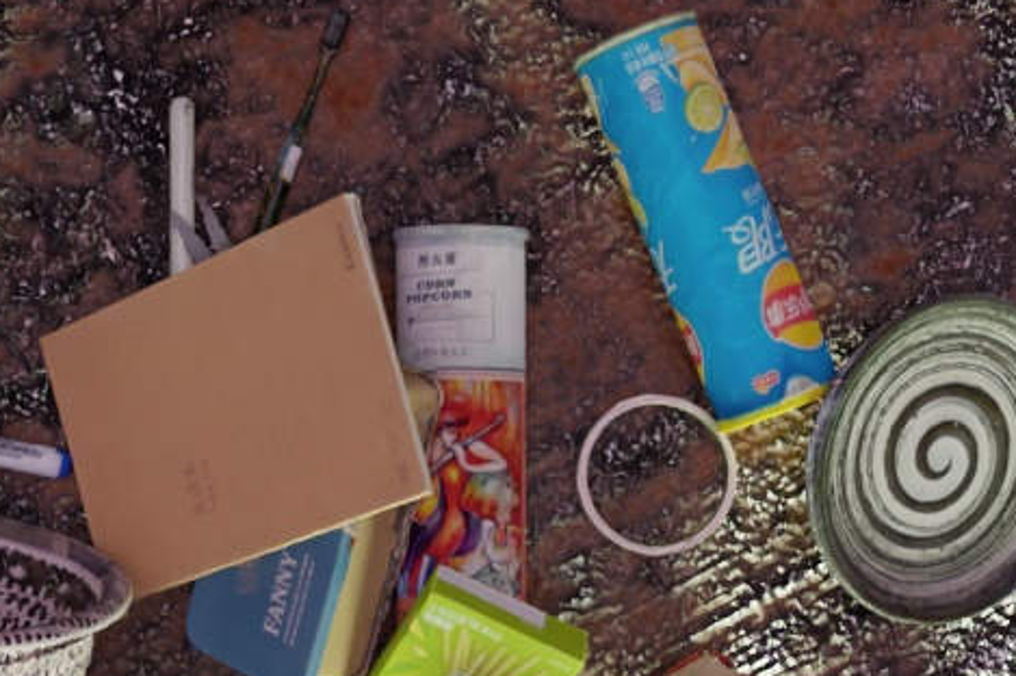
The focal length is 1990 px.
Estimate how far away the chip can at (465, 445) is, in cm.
103.1
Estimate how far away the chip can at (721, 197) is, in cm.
103.7
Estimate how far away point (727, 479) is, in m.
1.056
